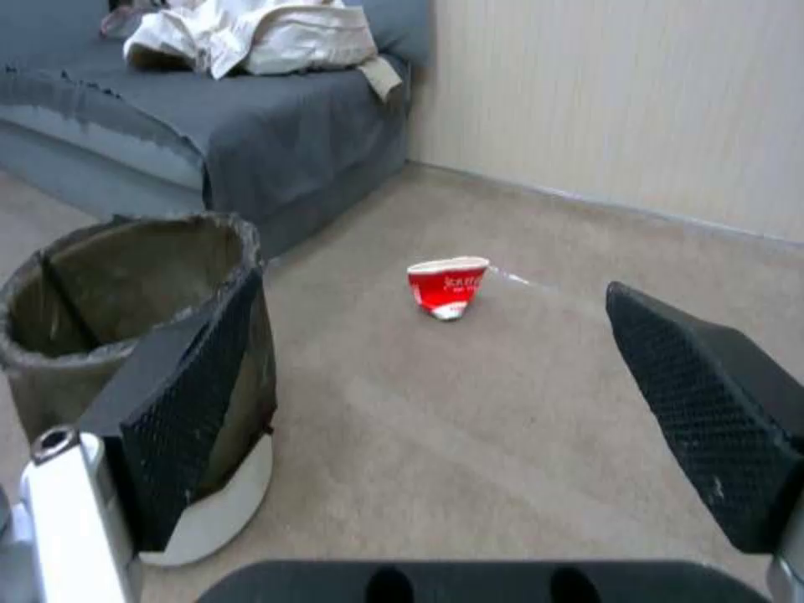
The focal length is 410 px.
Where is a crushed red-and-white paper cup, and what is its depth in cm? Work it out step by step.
Location: (445, 286)
Opposite edges: (412, 294), (480, 285)
Span in pixels = √((480 − 412)² + (294 − 285)²) = 69 px
Physical span ≈ 13.9 cm
Distance from the camera = focal length × physical span / span in pixels = 410 × 13.9 / 69 = 82.6 cm
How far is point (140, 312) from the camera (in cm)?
54.4
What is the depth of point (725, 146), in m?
1.03
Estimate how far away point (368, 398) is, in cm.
68.1
